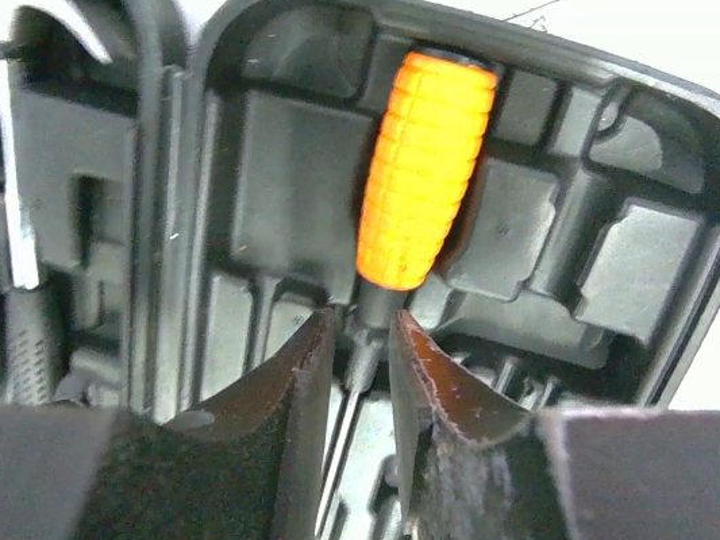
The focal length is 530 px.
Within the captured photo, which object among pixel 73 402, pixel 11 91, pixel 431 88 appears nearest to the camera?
pixel 431 88

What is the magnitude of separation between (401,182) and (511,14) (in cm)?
5.8

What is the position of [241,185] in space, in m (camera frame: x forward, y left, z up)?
(0.156, 0.035, 0.025)

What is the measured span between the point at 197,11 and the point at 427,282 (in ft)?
0.348

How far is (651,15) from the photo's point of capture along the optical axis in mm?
137

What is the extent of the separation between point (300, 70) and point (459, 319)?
0.089m

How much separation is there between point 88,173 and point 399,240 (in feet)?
0.309

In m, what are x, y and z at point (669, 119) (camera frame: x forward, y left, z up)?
(0.129, -0.077, 0.038)

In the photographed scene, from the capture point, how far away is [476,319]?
0.546ft

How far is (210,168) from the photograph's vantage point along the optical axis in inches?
5.64

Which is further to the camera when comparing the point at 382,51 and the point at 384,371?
the point at 384,371

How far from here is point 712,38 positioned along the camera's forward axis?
137mm

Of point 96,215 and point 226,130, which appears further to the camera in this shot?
point 96,215

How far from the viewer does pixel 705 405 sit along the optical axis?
7.25 inches

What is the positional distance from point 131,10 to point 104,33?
0.013 meters

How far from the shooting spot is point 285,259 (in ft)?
0.539

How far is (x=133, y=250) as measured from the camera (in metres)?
0.161

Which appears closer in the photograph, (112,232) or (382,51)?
(382,51)

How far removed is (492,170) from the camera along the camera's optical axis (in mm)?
136

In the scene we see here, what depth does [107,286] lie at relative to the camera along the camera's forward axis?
18.7cm

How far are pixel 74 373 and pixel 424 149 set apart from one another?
0.156 m

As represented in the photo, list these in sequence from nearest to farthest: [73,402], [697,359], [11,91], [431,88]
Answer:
[431,88] → [11,91] → [697,359] → [73,402]

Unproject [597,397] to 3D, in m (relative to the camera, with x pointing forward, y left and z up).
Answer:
(0.159, -0.072, -0.039)
